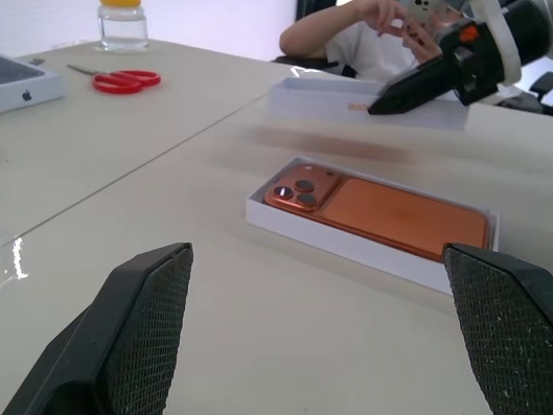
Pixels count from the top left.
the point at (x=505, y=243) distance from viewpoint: 0.322 meters
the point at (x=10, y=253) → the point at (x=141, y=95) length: 0.330 meters
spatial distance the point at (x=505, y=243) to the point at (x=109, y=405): 0.332 meters
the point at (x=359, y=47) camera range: 1.163 meters
